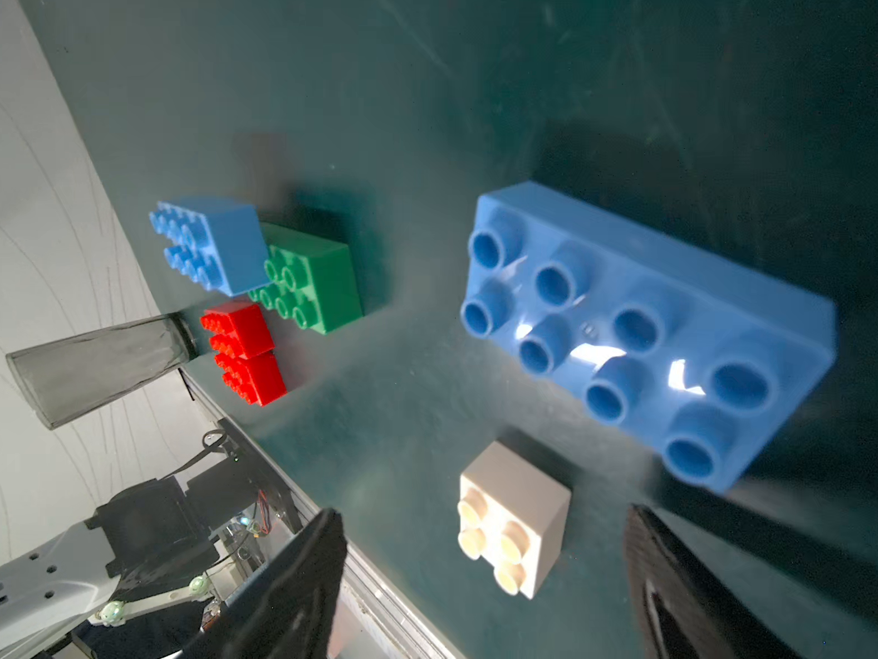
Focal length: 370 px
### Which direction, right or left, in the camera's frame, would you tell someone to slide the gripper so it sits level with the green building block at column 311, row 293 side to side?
left

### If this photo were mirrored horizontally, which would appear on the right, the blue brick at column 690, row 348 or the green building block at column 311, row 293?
the green building block

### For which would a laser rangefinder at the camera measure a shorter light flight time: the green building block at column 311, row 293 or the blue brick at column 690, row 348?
the blue brick

